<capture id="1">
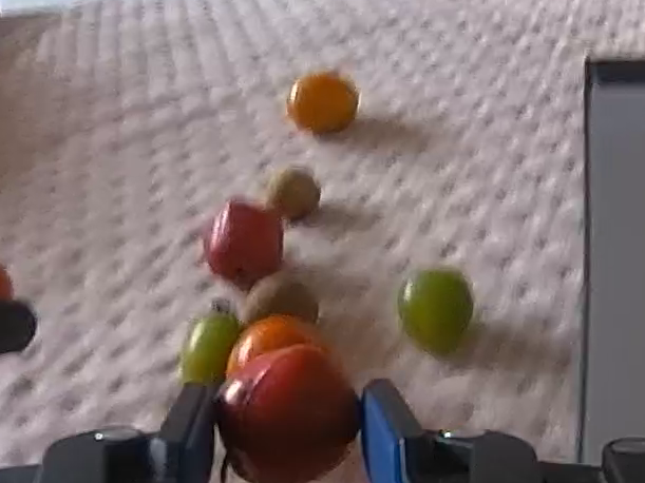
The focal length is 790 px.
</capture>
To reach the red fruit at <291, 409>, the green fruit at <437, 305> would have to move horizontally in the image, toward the left.
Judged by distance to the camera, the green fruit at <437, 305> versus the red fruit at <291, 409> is farther.
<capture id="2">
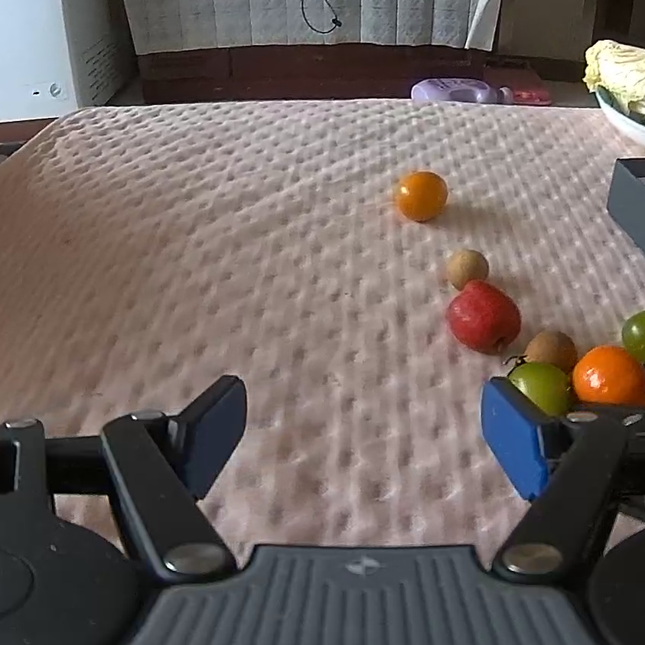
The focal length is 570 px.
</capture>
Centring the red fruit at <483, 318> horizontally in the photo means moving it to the left.
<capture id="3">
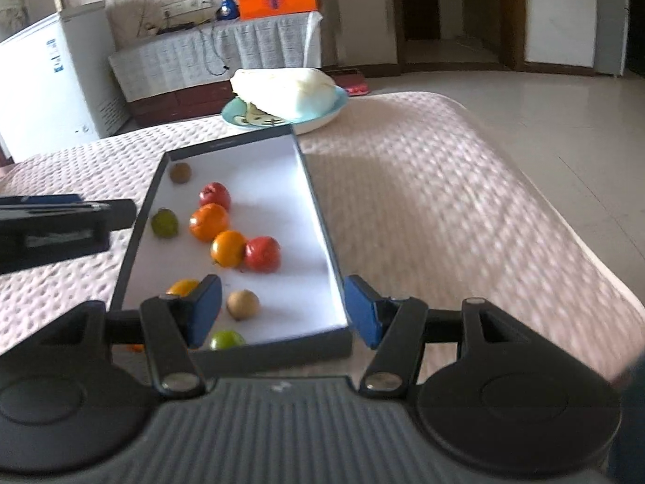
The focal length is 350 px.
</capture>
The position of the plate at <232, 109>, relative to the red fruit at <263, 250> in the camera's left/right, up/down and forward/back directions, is 70 millimeters left, 191 millimeters up and 287 millimeters forward.
